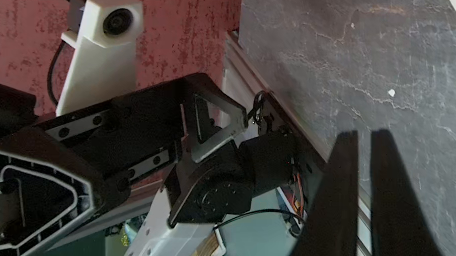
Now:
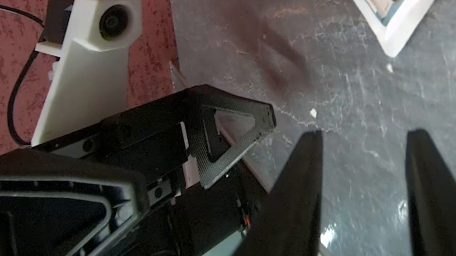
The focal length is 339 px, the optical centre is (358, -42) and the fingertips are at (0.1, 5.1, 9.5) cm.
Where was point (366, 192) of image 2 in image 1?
[432, 159]
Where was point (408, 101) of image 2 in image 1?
out of view
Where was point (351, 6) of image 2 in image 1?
[451, 15]
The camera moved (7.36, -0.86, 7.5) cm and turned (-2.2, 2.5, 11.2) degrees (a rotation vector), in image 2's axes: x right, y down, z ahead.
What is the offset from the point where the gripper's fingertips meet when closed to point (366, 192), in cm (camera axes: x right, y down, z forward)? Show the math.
Same point in image 1: (432, 159)
Lens distortion: small
With the camera's turn undone = (432, 159) rotated by (2.2, -2.5, -11.2) degrees = (450, 124)
Disparity in x = 450 − 366 = 84 px
Pixels from centre = 450 − 358 = 92 px
Depth = (focal length × move right − pixels from centre × move ahead) / disparity = (339 × 7.36 − 92 × 7.5) / 84 = (2495.04 − 690) / 84 = 1805.04 / 84 = 21.5 cm
Right of the camera ≈ 0.5 cm
Down from the camera ≈ 13.9 cm
Offset = (right, down, depth) − fingertips = (0.5, 13.9, 21.5) − (0.1, 5.1, 9.5) = (0.4, 8.8, 12.0) cm
Between the fingers? no
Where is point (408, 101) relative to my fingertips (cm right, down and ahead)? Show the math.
Same point in image 1: out of view, so can't triangulate
Depth ≈ 18.0 cm
Right of the camera ≈ 2.7 cm
Down from the camera ≈ 7.1 cm
Offset = (right, down, depth) − fingertips = (2.7, 7.1, 18.0) − (0.1, 5.1, 9.5) = (2.6, 2.0, 8.5) cm
Between the fingers? no
